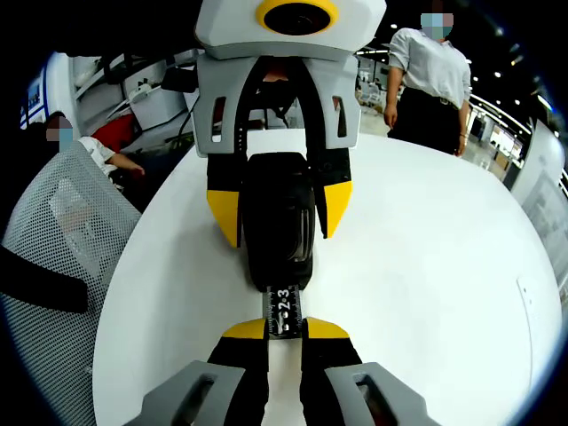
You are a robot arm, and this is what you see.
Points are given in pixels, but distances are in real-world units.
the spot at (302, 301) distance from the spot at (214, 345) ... 8 cm
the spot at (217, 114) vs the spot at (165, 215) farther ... the spot at (165, 215)
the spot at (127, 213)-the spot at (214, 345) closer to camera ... the spot at (214, 345)
